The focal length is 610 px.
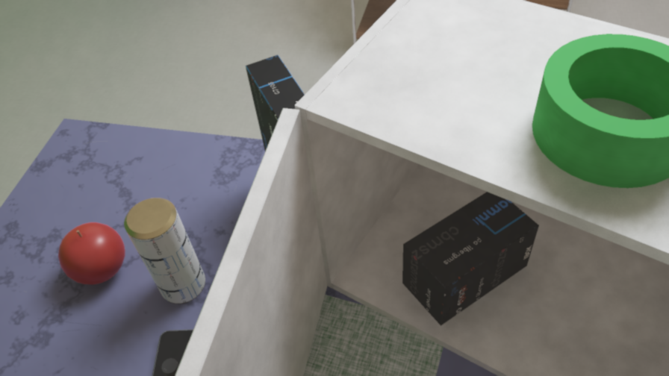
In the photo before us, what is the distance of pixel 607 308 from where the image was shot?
646mm

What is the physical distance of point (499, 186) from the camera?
0.425m

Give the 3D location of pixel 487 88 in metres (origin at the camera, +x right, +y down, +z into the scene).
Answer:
(0.123, -0.080, 0.491)

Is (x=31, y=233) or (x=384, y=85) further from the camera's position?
(x=31, y=233)

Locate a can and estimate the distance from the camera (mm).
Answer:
[165, 249], 620 mm

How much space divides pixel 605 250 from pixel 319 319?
33.2cm

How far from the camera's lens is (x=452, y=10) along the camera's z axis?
1.852 feet

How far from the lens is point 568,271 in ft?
2.226

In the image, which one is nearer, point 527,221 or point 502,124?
point 502,124

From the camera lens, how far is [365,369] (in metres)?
0.632

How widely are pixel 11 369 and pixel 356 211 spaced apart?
1.352 feet

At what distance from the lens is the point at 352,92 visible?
500 millimetres

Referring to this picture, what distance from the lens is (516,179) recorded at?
427mm

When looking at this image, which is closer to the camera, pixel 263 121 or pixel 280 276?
pixel 280 276

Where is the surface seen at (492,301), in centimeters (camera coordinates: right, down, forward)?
(17.1, 12.3, 66.1)

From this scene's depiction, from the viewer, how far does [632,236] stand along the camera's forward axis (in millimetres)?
390

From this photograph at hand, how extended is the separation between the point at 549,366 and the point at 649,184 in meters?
0.266

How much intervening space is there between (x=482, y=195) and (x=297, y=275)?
231 mm

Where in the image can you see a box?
(467,255)
